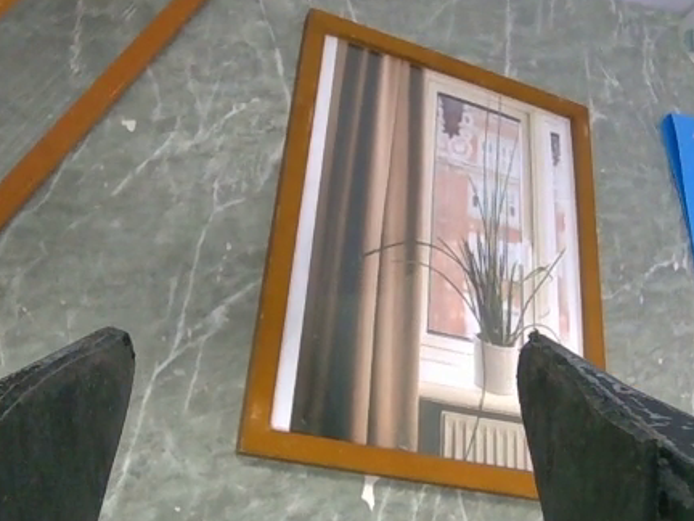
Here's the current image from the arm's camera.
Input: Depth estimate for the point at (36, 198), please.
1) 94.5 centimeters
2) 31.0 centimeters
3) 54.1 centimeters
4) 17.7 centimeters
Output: 3) 54.1 centimeters
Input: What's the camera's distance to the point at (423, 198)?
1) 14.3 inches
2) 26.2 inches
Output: 2) 26.2 inches
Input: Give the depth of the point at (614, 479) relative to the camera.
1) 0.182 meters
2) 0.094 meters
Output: 2) 0.094 meters
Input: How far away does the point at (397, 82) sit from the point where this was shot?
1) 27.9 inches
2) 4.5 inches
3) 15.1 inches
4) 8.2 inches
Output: 1) 27.9 inches
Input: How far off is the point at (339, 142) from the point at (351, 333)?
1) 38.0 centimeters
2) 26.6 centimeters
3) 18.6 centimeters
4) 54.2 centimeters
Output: 3) 18.6 centimeters
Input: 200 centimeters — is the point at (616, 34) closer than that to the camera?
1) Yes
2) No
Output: 1) Yes
